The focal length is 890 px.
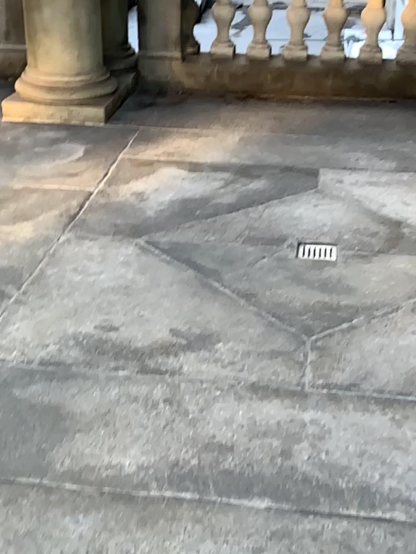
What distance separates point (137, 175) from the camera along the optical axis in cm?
406

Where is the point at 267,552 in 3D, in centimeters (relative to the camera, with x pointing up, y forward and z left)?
(-59, 190, -13)

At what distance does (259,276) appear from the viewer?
3.13 meters

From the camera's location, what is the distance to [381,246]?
3.38m

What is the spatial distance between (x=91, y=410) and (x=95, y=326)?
46 cm

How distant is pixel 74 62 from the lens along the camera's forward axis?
192 inches

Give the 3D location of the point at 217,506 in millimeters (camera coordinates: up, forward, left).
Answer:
(-522, 2024, -21)

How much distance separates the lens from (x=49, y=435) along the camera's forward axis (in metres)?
2.26

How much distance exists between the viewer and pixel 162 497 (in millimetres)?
2049

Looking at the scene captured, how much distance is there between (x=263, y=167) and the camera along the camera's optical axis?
420 cm

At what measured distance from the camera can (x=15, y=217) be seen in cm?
359

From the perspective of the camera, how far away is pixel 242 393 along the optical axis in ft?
8.03

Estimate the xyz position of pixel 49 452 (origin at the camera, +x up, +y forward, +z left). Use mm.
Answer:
(-434, 2201, 392)
